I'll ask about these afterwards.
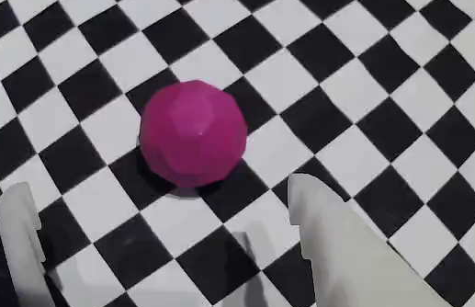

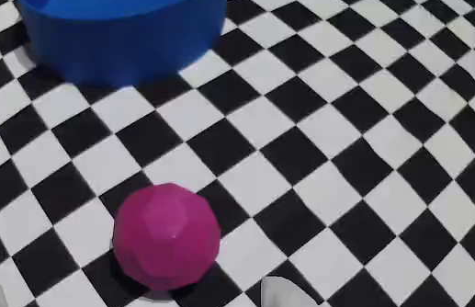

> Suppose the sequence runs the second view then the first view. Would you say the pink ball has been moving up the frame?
yes
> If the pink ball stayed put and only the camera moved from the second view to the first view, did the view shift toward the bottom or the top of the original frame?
the bottom
